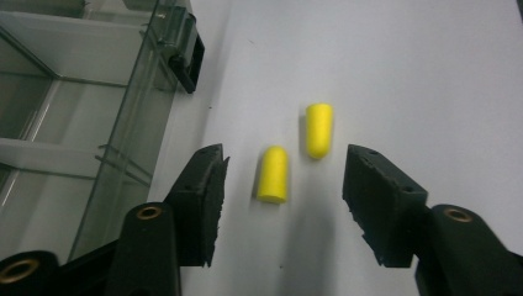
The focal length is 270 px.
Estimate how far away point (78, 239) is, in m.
0.07
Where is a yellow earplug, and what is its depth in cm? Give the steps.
Position in the image: (271, 186)
Endpoints: (271, 201), (279, 147)
Apparent size = sqrt((279 - 271)**2 + (201 - 147)**2) = 55 px
Actual size ~ 2.4 cm
Depth = focal length * actual size / apparent size = 270 * 2.4 / 55 = 11.8 cm
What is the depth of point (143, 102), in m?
0.10
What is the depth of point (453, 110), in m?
0.14
